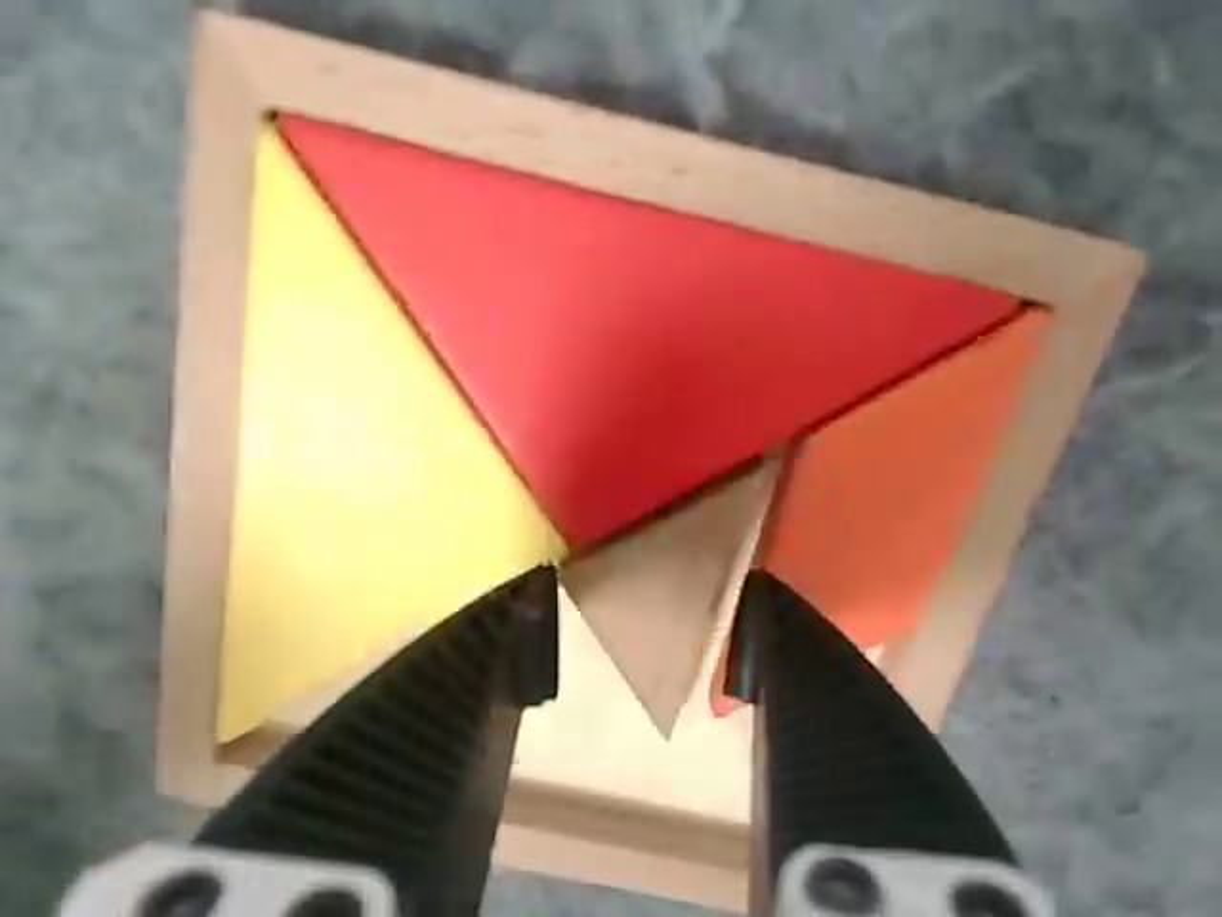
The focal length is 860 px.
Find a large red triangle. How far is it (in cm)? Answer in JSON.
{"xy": [631, 365], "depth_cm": 11.6}
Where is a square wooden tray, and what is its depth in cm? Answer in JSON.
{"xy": [631, 157], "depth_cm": 10.8}
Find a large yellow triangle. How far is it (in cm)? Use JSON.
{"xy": [346, 497], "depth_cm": 12.6}
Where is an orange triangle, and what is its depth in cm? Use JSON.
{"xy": [898, 497], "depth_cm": 12.2}
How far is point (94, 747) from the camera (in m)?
0.158
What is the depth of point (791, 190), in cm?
10.8
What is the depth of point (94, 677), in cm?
15.2
